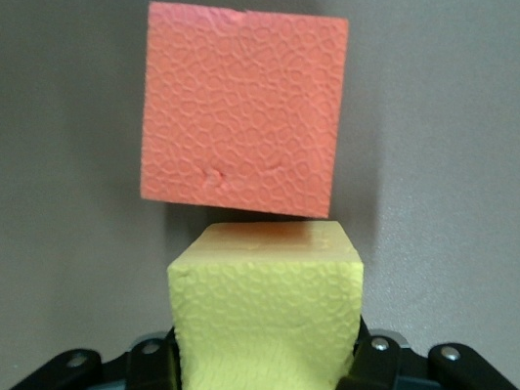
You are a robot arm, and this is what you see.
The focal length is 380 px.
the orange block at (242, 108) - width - 6 centimeters
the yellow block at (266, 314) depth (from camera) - 11 centimeters
